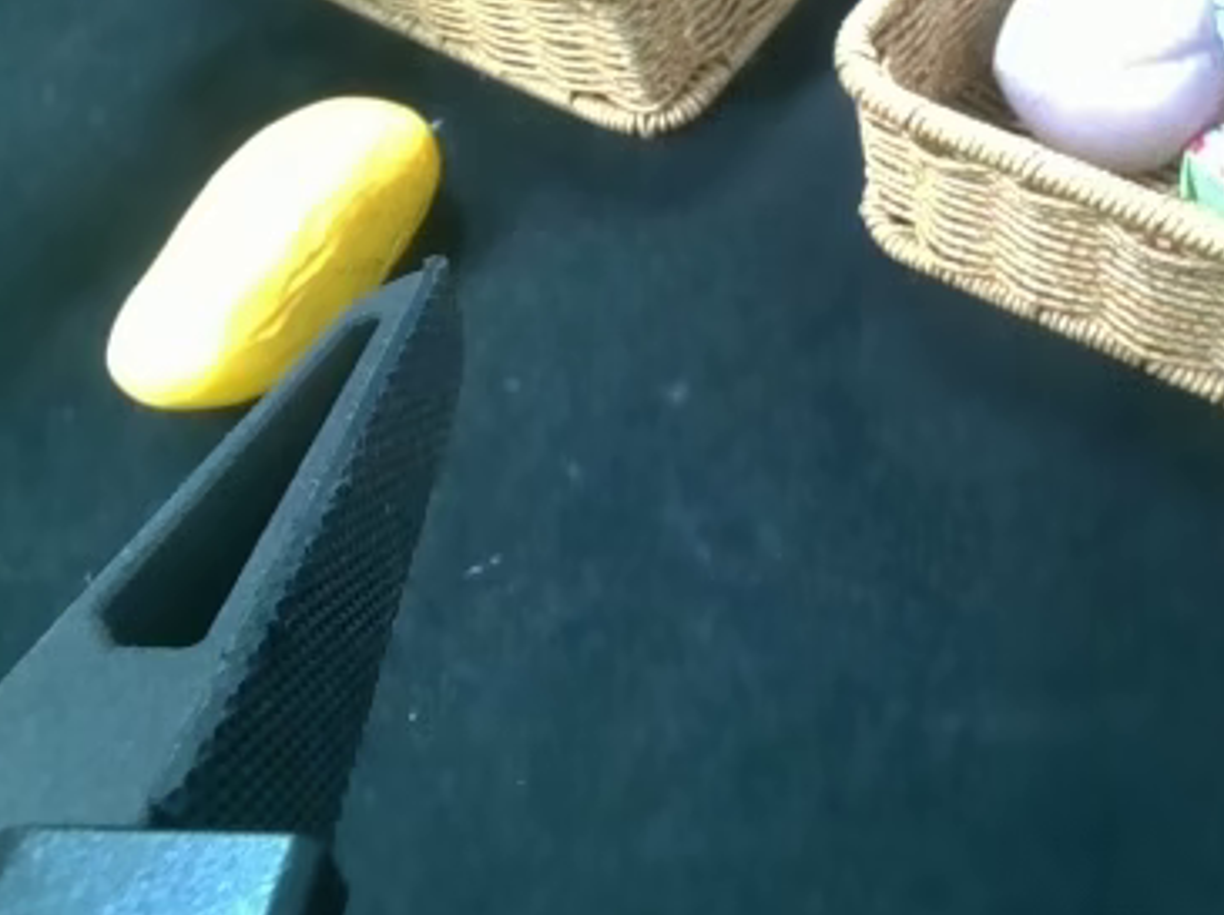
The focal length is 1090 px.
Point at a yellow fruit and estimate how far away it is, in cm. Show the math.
Pixel: (300, 222)
Opposite edges: (130, 395), (415, 111)
Span in pixels = sqrt((415 - 130)^2 + (395 - 111)^2) = 402 px
Real span ≈ 12.1 cm
Distance = focal length * real span / span in pixels = 1090 * 12.1 / 402 = 32.8 cm
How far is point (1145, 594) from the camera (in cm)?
26.3
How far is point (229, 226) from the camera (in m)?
0.324
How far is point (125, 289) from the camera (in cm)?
38.0
